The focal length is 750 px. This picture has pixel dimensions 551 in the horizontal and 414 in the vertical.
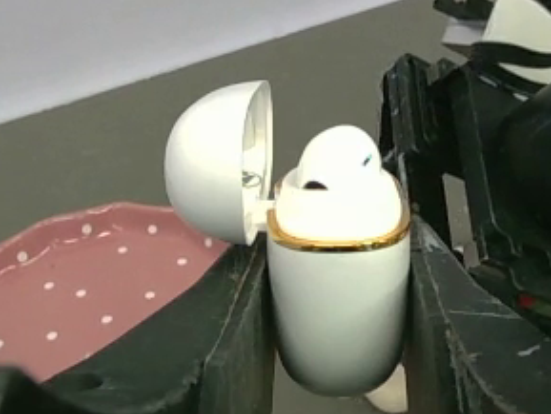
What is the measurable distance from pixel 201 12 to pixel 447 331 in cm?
70.7

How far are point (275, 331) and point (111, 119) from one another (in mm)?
584

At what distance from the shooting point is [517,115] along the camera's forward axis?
26.6cm

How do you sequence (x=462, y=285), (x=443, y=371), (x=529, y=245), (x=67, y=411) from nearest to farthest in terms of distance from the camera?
(x=67, y=411) → (x=443, y=371) → (x=462, y=285) → (x=529, y=245)

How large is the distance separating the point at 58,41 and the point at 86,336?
1.148 ft

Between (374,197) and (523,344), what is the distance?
37mm

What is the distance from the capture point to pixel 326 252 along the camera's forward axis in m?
0.108

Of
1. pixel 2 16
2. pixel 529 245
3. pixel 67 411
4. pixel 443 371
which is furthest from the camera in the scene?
pixel 2 16

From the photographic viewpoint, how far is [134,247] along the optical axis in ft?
1.703

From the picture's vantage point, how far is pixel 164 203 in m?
0.570

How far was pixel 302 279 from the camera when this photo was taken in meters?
0.111

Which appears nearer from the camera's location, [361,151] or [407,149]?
[361,151]

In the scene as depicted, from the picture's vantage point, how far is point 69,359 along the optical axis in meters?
0.446

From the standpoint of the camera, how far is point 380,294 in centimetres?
11.2

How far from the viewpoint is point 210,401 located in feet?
0.237

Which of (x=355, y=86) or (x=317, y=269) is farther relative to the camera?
(x=355, y=86)

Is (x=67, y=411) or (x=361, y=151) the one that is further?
(x=361, y=151)

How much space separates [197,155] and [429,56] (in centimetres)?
65.0

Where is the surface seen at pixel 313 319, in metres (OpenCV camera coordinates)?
(0.006, 0.017, 0.112)

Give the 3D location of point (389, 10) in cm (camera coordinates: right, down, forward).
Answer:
(12.8, -22.0, 81.3)

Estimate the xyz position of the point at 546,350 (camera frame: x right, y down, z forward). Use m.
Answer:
(0.032, 0.017, 0.086)

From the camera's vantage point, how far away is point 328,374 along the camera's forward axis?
116 mm
